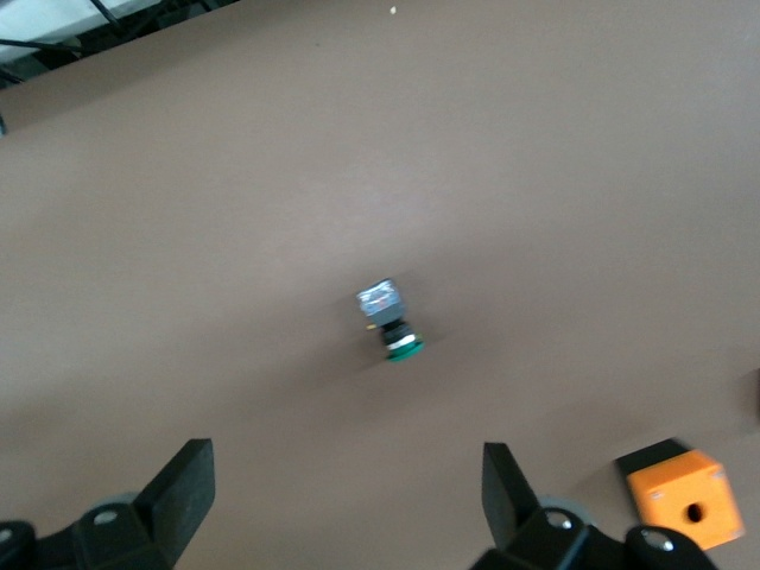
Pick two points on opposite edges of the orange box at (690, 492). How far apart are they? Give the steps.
True span ≈ 8.9 cm
Edges: (638, 514), (728, 478)
Apparent span = sqrt((728 - 638)^2 + (514 - 478)^2) = 97 px
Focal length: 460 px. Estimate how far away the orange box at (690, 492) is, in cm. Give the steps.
Distance from the camera = focal length * true span / apparent span = 460 * 8.9 / 97 = 42.2 cm
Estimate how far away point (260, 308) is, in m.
0.47
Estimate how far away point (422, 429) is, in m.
0.49
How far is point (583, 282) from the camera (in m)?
0.48
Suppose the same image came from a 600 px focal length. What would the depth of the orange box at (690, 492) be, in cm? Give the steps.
Distance from the camera = focal length * true span / apparent span = 600 * 8.9 / 97 = 55.1 cm
